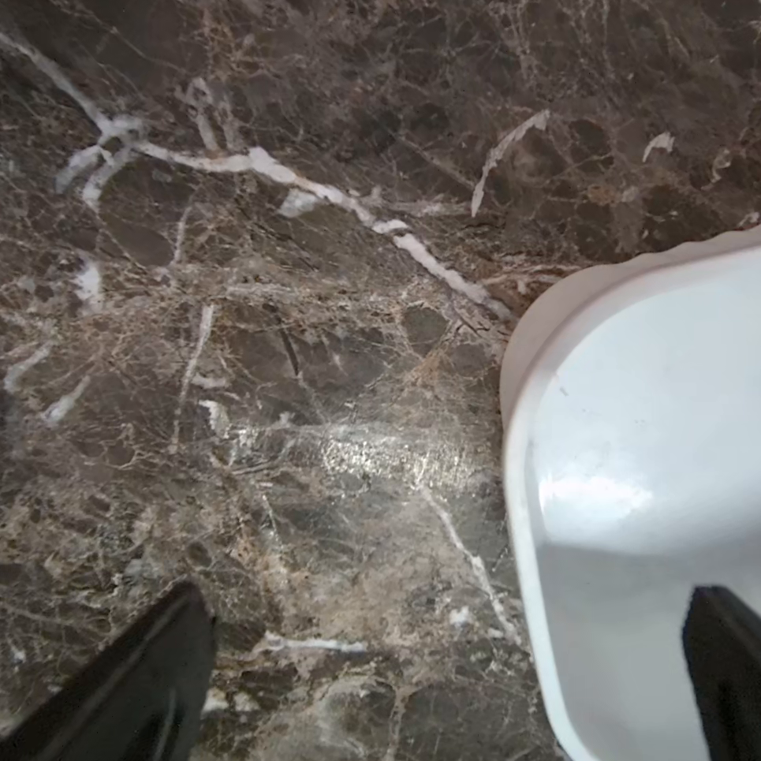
### The distance from the gripper fingertips to the storage box at (693, 430) is what? Answer in cm.
15 centimetres.

